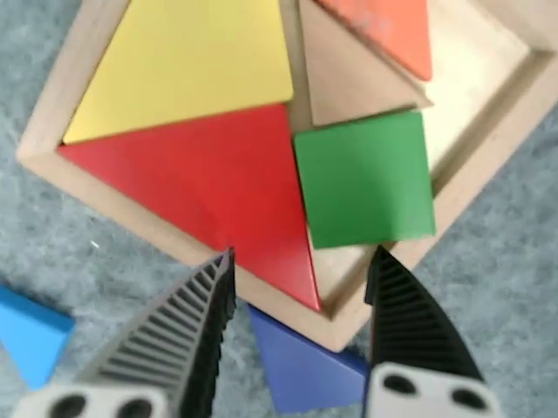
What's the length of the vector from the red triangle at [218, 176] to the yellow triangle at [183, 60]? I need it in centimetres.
~3.2 cm

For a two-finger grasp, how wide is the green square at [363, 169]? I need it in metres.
~0.034 m

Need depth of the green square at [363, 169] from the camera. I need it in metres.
~0.109 m

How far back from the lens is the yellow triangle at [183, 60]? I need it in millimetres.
~101 mm

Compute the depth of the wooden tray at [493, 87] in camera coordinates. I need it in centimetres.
~10.8 cm

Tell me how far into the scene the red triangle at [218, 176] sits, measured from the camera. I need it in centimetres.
~11.2 cm

